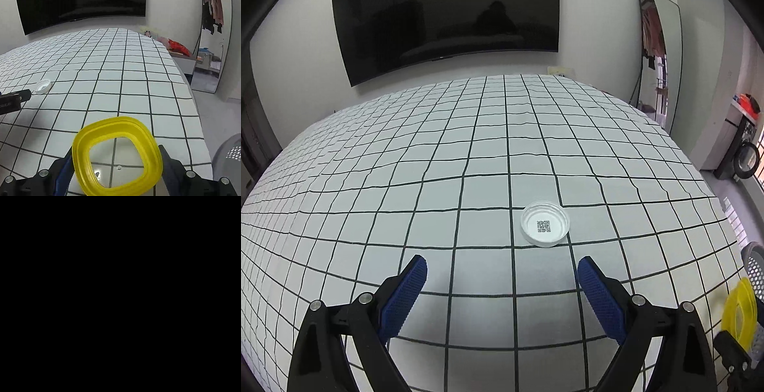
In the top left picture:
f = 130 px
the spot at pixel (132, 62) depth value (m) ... 0.291
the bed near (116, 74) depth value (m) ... 0.254
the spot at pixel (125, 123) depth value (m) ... 0.112
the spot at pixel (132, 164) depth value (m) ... 0.127
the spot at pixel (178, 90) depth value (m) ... 0.219
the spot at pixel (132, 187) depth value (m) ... 0.077
